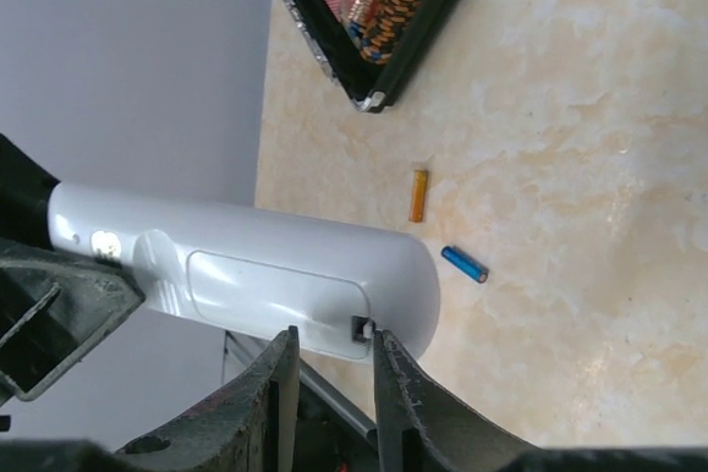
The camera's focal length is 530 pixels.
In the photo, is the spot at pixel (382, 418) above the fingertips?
No.
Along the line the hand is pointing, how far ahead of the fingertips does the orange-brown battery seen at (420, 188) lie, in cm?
About 25.1cm along the axis.
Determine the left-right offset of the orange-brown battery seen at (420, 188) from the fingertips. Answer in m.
Around 0.062m to the right.
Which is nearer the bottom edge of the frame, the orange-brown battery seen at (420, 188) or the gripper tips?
The gripper tips are closer to the bottom edge than the orange-brown battery seen at (420, 188).
